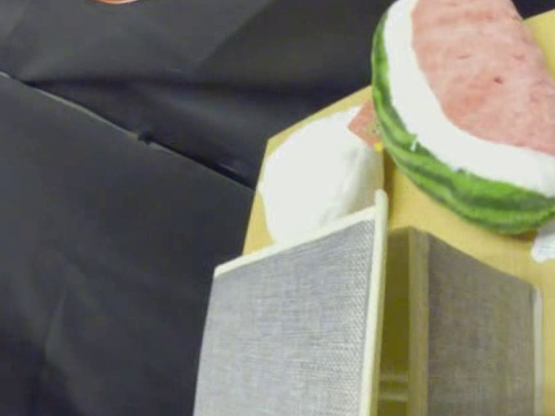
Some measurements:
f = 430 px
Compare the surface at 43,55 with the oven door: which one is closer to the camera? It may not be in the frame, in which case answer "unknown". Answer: unknown
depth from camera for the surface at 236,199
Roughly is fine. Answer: 110 centimetres
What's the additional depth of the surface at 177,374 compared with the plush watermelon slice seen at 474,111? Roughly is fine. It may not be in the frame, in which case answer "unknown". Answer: 70 centimetres
